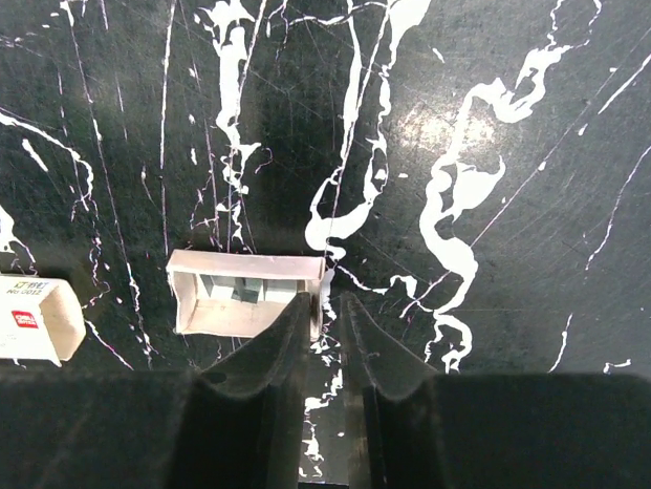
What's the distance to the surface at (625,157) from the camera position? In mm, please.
It's about 127 millimeters away.
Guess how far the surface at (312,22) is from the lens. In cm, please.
I'd estimate 10.9 centimeters.
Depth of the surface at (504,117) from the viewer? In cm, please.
The camera is 12.1 centimeters from the surface at (504,117).
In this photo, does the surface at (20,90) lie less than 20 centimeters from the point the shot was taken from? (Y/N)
Y.
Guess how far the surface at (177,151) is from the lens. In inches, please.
Roughly 5.1 inches from the viewpoint.
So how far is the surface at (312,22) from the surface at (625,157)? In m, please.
Straight line: 0.104 meters.
